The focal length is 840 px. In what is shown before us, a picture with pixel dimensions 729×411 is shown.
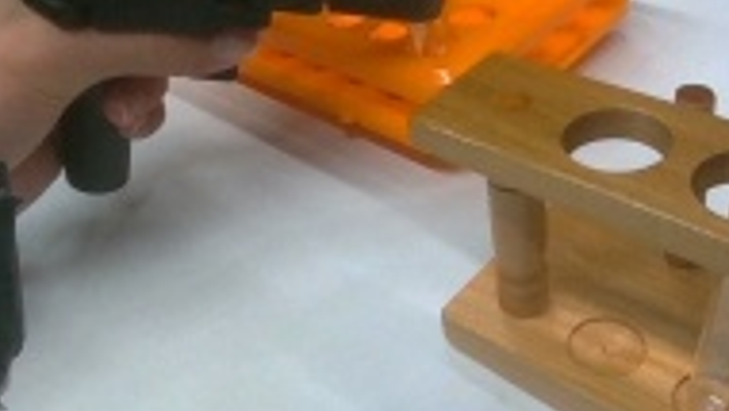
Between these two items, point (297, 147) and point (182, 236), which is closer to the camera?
point (182, 236)

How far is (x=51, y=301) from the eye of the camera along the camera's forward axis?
30.3 cm

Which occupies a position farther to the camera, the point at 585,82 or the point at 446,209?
the point at 446,209

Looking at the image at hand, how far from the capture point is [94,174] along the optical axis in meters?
0.299

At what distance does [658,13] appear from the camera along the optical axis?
0.371 metres

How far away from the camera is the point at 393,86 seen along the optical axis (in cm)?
29.6

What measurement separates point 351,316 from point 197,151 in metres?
0.124

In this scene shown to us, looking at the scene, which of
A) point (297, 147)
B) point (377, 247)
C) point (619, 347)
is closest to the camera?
point (619, 347)

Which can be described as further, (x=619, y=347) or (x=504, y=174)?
(x=619, y=347)

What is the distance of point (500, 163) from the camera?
18.6 cm

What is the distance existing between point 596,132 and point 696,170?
0.028m

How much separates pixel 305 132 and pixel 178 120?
0.066 meters

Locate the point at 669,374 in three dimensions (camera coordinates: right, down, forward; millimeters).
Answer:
(77, 43, 218)

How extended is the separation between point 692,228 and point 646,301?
0.272 ft

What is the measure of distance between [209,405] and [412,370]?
0.205ft

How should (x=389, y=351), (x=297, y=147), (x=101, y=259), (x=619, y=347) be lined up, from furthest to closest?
(x=297, y=147) → (x=101, y=259) → (x=389, y=351) → (x=619, y=347)

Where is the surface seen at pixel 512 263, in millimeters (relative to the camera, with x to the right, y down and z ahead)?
(39, 15, 226)

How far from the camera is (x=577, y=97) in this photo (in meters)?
0.194

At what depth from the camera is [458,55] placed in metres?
0.286

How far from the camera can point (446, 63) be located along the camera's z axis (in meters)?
0.285

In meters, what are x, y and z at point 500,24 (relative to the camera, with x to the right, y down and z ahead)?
(0.048, -0.064, 0.296)

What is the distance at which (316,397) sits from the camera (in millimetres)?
251

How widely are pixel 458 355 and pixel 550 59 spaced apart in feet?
0.430
